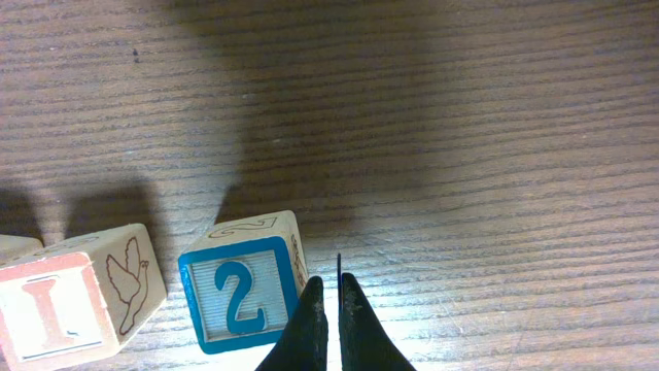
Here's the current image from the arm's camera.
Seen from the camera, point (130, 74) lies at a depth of 10.9 centimetres.
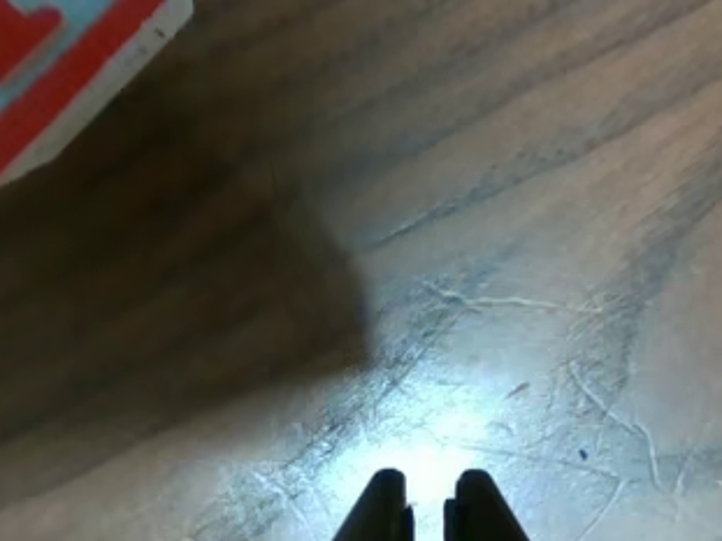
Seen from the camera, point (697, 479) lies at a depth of 13.6 centimetres.
